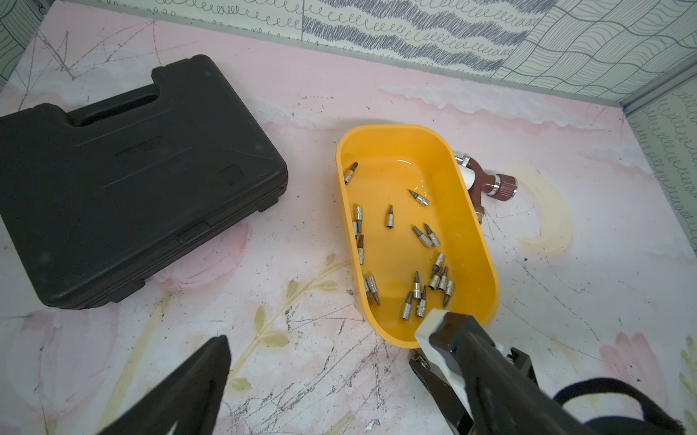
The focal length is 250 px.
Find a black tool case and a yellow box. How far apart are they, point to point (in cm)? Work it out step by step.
Black tool case: at (129, 177), depth ≈ 23.3 cm
Yellow box: at (405, 159), depth ≈ 37.6 cm
Gap in the image plane ≈ 30.2 cm
Depth gap = 37.6 - 23.3 = 14.3 cm
Total distance = √(gap in the image plane² + depth gap²) = √(30.2² + 14.3²) = 33.4 cm
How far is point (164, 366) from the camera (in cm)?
24.2
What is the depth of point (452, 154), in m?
0.327
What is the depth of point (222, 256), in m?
0.287
